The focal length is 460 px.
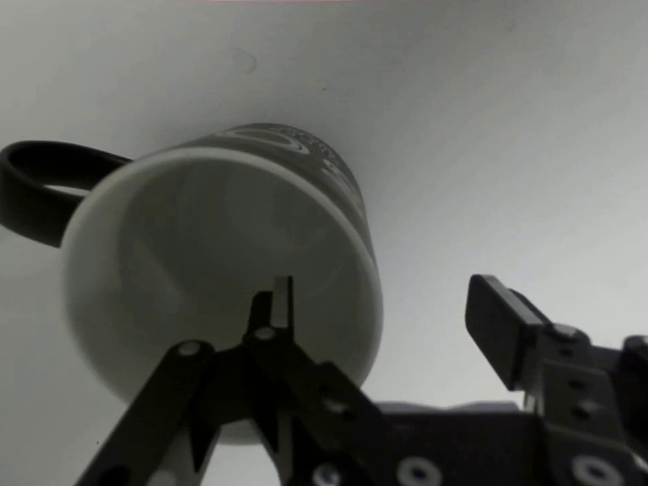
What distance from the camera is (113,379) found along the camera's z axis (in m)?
0.136

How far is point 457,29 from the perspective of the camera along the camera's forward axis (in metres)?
0.181

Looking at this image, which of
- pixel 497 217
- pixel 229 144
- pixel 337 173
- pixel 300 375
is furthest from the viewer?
pixel 497 217

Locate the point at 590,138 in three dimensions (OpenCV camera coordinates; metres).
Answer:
(0.105, -0.041, 0.192)

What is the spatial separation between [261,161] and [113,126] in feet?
0.395

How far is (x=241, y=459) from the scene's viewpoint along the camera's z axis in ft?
0.832

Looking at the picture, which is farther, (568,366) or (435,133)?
(435,133)

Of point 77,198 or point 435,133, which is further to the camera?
point 435,133

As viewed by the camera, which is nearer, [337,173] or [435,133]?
[337,173]

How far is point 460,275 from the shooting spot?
213mm

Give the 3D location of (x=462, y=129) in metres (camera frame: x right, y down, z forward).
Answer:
(0.056, -0.046, 0.193)

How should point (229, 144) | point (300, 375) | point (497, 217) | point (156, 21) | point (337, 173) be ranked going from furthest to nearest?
point (497, 217) > point (156, 21) > point (337, 173) > point (229, 144) > point (300, 375)

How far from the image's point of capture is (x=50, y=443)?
257mm

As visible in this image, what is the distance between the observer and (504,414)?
0.292ft

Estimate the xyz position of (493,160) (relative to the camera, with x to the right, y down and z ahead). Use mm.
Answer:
(69, -34, 196)

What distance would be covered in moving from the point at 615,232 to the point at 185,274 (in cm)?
18.1

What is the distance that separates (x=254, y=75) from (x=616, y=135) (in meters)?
0.146

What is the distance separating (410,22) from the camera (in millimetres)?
180

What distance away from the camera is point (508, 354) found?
0.448 ft

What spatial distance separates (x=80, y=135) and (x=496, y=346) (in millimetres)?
187

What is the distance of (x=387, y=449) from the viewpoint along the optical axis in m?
0.076

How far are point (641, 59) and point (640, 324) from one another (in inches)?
4.43

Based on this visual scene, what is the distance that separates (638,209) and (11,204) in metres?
0.231
